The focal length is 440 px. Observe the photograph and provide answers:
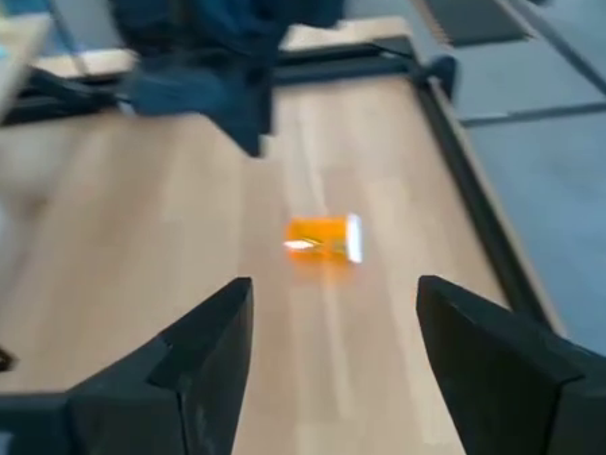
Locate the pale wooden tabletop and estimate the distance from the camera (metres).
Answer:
[141, 239], 0.472 metres

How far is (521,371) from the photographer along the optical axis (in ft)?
0.218

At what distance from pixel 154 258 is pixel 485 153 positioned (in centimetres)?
157.4

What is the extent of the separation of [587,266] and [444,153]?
3.606ft

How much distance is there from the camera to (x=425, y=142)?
540 mm

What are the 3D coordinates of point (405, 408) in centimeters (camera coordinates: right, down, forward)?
(7.8, 13.7, 33.2)

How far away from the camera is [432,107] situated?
566 millimetres

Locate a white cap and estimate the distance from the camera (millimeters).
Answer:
(355, 239), 439 millimeters

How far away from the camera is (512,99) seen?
195.6 cm

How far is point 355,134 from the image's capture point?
1.847 feet

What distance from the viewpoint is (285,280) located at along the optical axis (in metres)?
0.422

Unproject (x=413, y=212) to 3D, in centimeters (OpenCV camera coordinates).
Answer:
(11.7, -1.6, 46.4)

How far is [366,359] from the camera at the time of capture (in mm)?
362

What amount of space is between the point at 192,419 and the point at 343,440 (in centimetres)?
29.3

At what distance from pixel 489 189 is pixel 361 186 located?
0.136m

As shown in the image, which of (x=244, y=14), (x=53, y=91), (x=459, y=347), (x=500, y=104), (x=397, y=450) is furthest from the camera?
(x=500, y=104)

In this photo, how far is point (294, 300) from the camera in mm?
406

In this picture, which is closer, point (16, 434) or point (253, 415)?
point (16, 434)

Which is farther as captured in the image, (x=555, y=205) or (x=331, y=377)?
(x=555, y=205)
